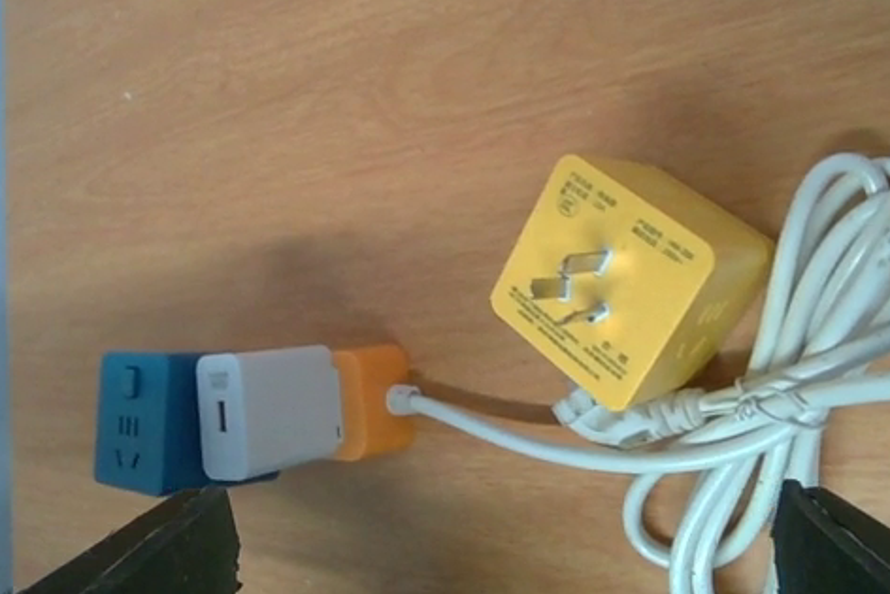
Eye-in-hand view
### Rotate the picture 90 degrees clockwise: which edge, bottom or top, is the white adapter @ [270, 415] now closer to? Return JSON.
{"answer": "top"}

### From the camera's perspective, should a hand pushing the blue cube socket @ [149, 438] sideways away from the gripper start on its left or right side? Return JSON.
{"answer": "right"}

### Which way should the gripper move sideways to bump into the blue cube socket, right or left, from the camera's view? Return JSON.
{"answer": "left"}

